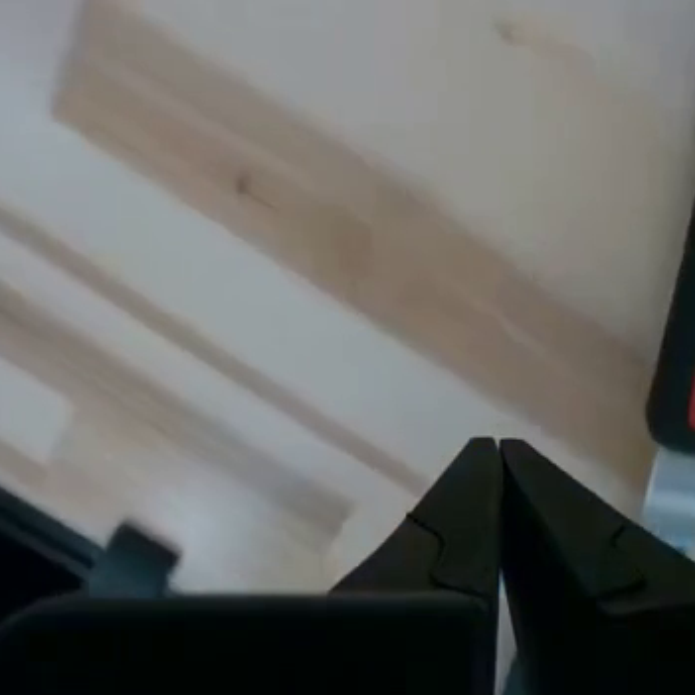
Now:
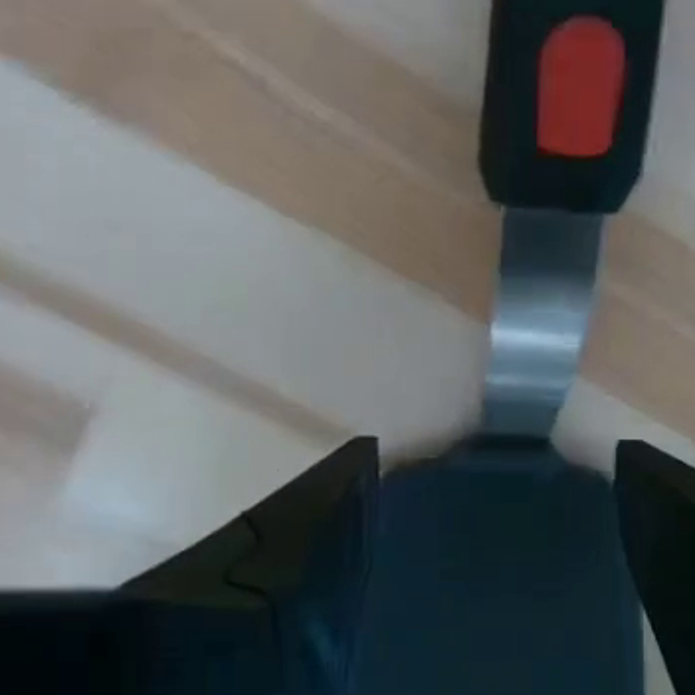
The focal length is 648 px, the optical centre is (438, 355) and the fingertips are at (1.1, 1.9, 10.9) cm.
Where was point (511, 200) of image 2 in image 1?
[668, 445]
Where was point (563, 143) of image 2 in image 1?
out of view
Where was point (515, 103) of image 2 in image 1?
[676, 394]
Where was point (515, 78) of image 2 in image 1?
[677, 377]
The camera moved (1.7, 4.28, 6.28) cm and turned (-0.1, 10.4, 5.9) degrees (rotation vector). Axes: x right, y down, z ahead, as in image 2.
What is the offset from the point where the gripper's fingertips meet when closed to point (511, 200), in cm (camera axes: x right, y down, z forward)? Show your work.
Match in image 1: (668, 445)
Lens distortion: small
With the camera's turn undone = (668, 445) rotated by (0.1, -10.4, -5.9) degrees = (550, 423)
Parallax in y = 423 − 200 = 223 px
Pixels from centre = 423 − 355 = 68 px
Depth = (focal length × move down − pixels from centre × move ahead) ÷ parallax = (648 × 4.28 − 68 × 6.28) ÷ 223 = (2773.44 − 427.04) ÷ 223 = 2346.4 ÷ 223 = 10.5 cm
Right of the camera = (x − centre x) × depth ÷ focal length = (511 − 438) × 10.5 ÷ 648 = 1.2 cm
Down from the camera = (y − centre y) × depth ÷ focal length = (200 − 355) × 10.5 ÷ 648 = -2.5 cm
From the fingertips = (right, down, depth) − fingertips = (1.2, -2.5, 10.5) − (1.1, 1.9, 10.9) = (0.1, -4.4, -0.4) cm
Would the fingertips close on that exact spot? no
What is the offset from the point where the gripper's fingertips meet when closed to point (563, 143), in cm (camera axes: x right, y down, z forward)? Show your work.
Match in image 1: out of view, so can't triangulate
Estimated depth ≈ 9.8 cm
Right of the camera = (x − centre x) × depth ÷ focal length = (563 − 438) × 9.8 ÷ 648 = 1.9 cm
Down from the camera = (y − centre y) × depth ÷ focal length = (143 − 355) × 9.8 ÷ 648 = -3.2 cm
From the fingertips = (right, down, depth) − fingertips = (1.9, -3.2, 9.8) − (1.1, 1.9, 10.9) = (0.8, -5.1, -1.1) cm
Would the fingertips close on that exact spot? no
